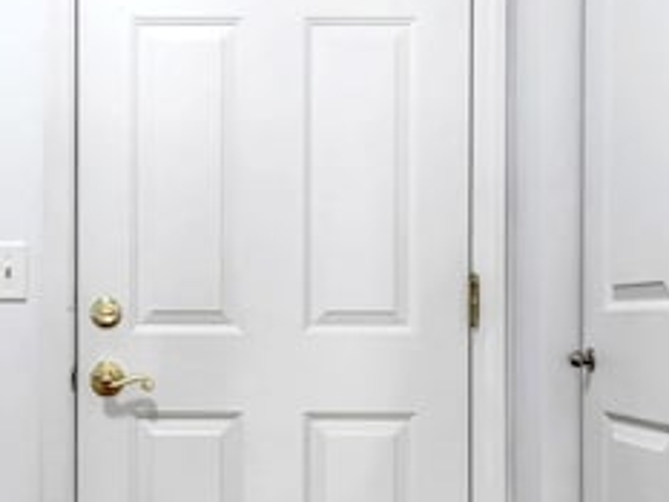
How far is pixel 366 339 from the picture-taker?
2083 millimetres

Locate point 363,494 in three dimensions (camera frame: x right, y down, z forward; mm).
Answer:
(53, 481, 2060)

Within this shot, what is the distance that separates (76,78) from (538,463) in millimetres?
1139

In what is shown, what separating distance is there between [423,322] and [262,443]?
1.30 ft

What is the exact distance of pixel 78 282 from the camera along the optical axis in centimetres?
201

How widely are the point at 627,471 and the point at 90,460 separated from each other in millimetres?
975

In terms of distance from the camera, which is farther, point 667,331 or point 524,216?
point 524,216

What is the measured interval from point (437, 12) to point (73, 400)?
1.05 m

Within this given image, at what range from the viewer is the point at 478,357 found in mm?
2111

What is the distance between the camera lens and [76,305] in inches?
79.2

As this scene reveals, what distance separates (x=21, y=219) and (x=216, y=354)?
468mm

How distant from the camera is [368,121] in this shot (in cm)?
211

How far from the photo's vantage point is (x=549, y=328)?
6.37 feet

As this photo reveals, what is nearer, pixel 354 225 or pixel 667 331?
pixel 667 331

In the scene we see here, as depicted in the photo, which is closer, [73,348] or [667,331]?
[667,331]

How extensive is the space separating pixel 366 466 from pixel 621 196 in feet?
2.30

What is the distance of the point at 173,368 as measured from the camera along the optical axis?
2027 mm

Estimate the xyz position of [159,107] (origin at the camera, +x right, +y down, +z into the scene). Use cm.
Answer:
(-35, -28, 206)

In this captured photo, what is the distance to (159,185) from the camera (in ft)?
6.73

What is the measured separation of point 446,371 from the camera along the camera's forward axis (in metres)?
2.10

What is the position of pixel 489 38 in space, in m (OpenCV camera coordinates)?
(0.29, -0.41, 2.13)
